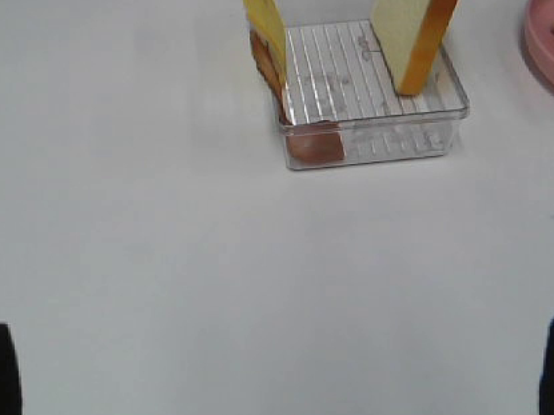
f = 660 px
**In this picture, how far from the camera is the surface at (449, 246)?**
I'd say 43.7cm.

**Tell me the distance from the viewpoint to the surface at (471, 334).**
39.6cm from the camera.

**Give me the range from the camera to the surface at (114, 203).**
46.3cm.

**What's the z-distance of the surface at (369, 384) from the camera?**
It's roughly 37.6cm from the lens.

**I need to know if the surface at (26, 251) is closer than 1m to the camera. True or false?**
True.

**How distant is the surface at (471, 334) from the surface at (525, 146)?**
Roughly 17.2cm in a straight line.

